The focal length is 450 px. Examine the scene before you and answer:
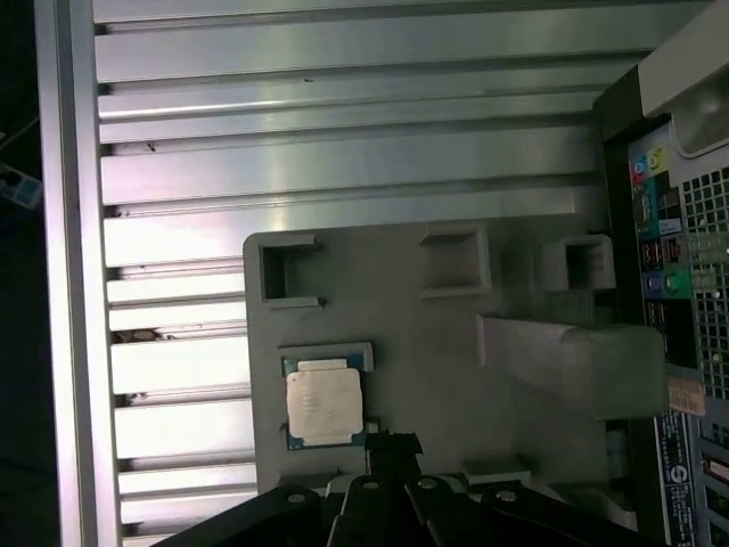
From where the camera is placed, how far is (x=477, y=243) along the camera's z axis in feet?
0.797

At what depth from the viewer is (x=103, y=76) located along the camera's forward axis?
285mm

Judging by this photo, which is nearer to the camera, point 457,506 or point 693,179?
point 457,506

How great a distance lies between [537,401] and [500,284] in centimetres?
7.6

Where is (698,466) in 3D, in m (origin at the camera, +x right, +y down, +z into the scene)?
(0.194, 0.109, 0.259)

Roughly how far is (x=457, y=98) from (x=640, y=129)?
0.109 meters

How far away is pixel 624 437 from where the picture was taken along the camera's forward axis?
28.2cm

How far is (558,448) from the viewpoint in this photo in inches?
10.95

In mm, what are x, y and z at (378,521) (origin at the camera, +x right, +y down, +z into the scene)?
(3, 51, 95)

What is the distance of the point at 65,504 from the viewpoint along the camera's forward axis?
0.894ft

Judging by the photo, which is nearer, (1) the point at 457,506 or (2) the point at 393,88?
(1) the point at 457,506

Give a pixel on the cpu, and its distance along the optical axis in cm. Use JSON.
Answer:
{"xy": [325, 405], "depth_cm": 26.1}

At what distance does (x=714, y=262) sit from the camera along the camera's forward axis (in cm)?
21.6

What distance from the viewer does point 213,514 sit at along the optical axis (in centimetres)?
27.4

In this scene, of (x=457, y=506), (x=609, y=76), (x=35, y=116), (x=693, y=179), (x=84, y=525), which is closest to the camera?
(x=457, y=506)

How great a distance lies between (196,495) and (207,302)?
4.73 inches

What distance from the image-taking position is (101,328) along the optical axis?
0.916 feet

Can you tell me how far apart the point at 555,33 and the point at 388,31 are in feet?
0.360
